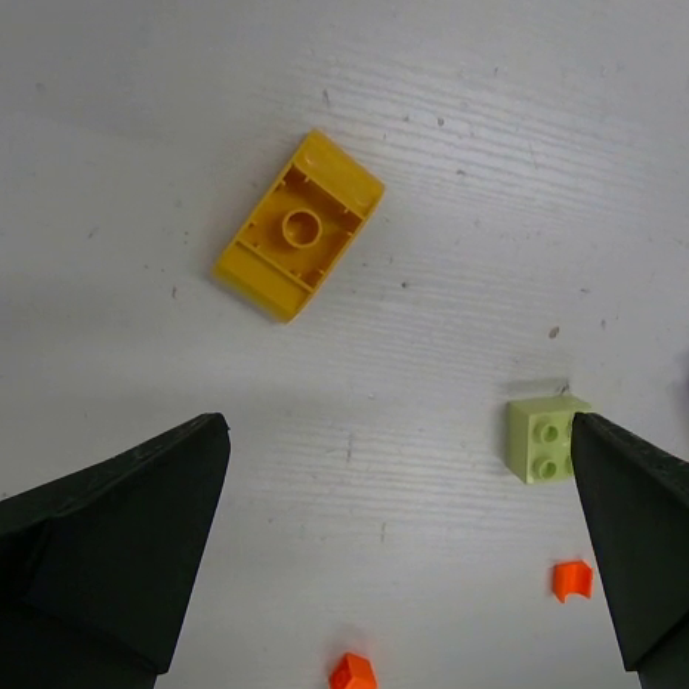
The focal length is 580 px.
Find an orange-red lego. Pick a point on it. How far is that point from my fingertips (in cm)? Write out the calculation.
Where the fingertips would meet: pixel (395, 426), depth ≈ 14.9 cm
Orange-red lego: pixel (352, 683), depth ≈ 24.8 cm
Ahead = object depth - fingertip depth = 24.8 - 14.9 = 9.9 cm
Right of the fingertips ≈ -2.3 cm
Down from the fingertips ≈ 12.2 cm
Straight-line distance = sqrt(ahead^2 + right^2 + down^2) = sqrt(9.9^2 + (-2.3)^2 + 12.2^2) = 15.9 cm
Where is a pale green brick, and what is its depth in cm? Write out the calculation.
Pixel: (537, 422)
Opposite edges: (547, 481), (549, 397)
Span in pixels = sqrt((549 - 547)^2 + (481 - 397)^2) = 84 px
Physical span ≈ 3.6 cm
Distance from the camera = focal length * physical span / span in pixels = 580 * 3.6 / 84 = 24.9 cm
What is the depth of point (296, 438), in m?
0.23
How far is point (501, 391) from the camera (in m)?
0.25
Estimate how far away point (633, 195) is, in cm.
24.8
